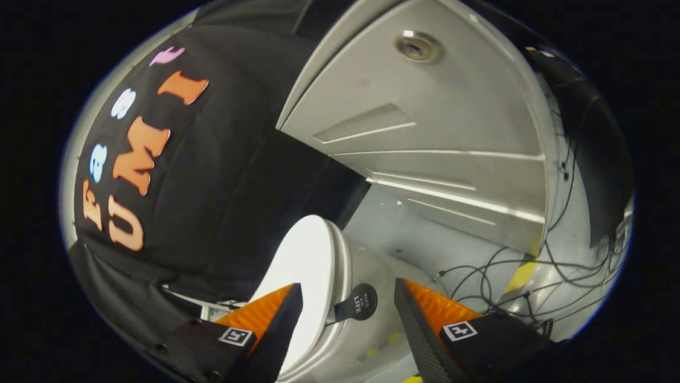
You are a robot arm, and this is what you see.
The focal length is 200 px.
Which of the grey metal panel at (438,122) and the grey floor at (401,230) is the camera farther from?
grey floor
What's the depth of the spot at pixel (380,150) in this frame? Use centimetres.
25.6
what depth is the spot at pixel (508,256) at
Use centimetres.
31.6
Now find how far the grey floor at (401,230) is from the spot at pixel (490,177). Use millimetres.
556
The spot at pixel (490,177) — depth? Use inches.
5.7
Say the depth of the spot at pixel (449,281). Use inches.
16.4
